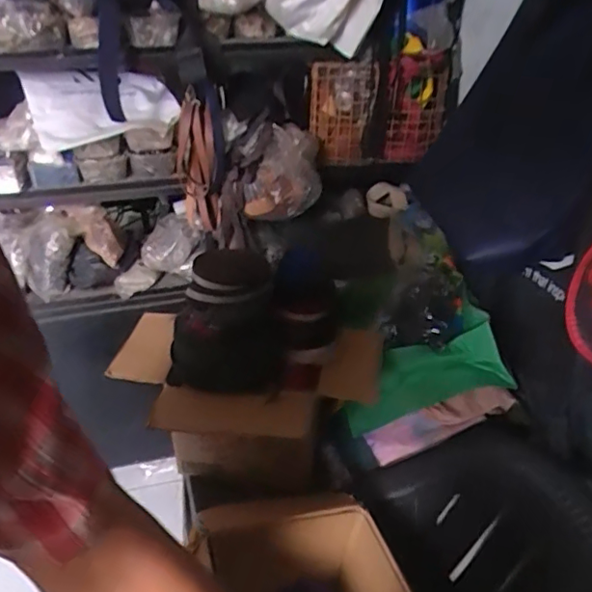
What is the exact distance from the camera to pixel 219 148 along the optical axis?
1.136 meters

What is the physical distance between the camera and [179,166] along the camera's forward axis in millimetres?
1175

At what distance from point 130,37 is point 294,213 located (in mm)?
483

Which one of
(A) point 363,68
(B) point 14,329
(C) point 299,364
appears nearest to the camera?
(B) point 14,329

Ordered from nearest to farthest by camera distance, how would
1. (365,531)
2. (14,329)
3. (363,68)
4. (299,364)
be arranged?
(14,329), (365,531), (299,364), (363,68)

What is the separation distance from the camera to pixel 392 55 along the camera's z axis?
1061mm

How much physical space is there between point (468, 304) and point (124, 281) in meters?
0.774

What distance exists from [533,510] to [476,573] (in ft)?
0.507

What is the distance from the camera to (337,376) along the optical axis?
1014 millimetres

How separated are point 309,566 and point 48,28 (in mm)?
1037

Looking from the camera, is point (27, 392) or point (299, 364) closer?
point (27, 392)

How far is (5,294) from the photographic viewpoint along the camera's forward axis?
0.248m

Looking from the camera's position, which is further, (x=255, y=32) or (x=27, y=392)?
(x=255, y=32)

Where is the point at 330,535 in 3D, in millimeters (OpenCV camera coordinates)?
(55, 388, 909)

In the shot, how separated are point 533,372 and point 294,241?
23.50 inches

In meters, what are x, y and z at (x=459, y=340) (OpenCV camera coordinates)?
(0.319, 0.087, 1.094)

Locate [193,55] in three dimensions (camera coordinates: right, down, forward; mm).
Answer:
(-188, -440, 1027)

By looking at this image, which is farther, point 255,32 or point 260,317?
point 255,32

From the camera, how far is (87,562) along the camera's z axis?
0.307m

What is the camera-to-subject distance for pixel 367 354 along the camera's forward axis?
103.7 centimetres

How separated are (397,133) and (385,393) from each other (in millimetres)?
571

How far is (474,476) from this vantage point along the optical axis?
92.7 cm

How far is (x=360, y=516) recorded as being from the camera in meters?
0.909
